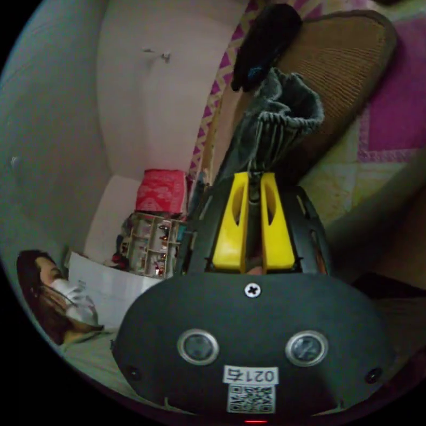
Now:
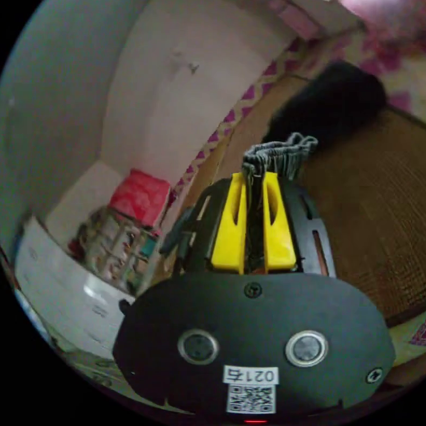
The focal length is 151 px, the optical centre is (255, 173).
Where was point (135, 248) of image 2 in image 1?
[172, 238]
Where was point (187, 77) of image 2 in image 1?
[164, 67]
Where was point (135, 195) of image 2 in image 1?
[156, 192]
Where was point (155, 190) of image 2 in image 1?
[172, 180]
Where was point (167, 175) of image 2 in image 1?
[178, 164]
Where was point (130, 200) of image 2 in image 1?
[153, 197]
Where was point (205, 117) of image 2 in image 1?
[193, 97]
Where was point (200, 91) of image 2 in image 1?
[180, 76]
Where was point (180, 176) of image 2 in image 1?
[190, 160]
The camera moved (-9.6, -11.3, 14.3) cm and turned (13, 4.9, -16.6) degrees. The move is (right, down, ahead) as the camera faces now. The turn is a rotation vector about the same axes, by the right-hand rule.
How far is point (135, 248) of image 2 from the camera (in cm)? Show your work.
Same point in image 1: (172, 238)
Lens distortion: too large to triangulate
Depth by eye ≈ 209.9 cm
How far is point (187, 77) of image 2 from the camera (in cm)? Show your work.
Same point in image 1: (164, 67)
Lens distortion: too large to triangulate
Depth by eye ≈ 166.4 cm
